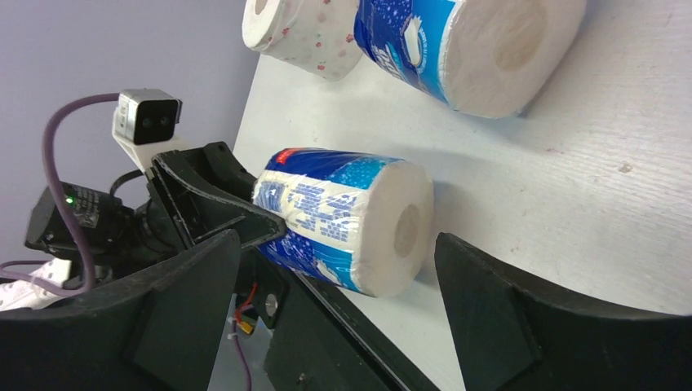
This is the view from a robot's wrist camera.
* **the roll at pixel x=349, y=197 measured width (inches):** 4
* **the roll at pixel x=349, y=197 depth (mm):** 230
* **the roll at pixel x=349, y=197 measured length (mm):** 132
